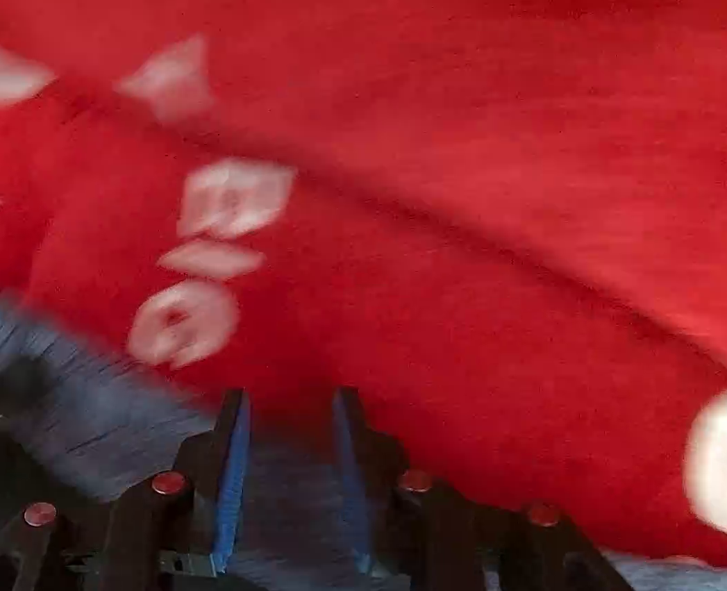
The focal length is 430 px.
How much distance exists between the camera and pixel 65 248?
196 millimetres

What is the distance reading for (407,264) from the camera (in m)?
0.157

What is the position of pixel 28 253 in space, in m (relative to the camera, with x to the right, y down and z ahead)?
(-0.208, -0.026, 0.205)

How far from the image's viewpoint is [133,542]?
5.6 centimetres

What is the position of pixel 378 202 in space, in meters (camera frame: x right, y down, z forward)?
(0.006, -0.036, 0.162)

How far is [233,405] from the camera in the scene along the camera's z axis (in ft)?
0.352

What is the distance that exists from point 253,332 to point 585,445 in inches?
5.30

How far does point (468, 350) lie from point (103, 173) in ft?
0.674

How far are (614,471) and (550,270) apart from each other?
80 millimetres

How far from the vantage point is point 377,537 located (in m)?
0.074

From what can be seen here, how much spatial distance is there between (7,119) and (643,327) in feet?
1.305

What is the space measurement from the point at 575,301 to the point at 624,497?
0.079 m

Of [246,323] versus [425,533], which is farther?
[246,323]

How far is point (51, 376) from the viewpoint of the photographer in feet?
0.473

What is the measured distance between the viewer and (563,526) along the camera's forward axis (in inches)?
2.76

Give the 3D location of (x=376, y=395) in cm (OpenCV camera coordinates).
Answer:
(0.5, 3.5, 14.9)

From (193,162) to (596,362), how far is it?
0.192 m

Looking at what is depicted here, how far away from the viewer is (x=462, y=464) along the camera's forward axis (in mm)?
139

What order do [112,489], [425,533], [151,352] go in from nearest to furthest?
[425,533]
[112,489]
[151,352]

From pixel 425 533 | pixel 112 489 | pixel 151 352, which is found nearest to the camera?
pixel 425 533

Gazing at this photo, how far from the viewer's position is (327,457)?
0.144m

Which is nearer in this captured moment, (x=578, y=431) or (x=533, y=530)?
(x=533, y=530)

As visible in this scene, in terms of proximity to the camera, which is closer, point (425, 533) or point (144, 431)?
point (425, 533)
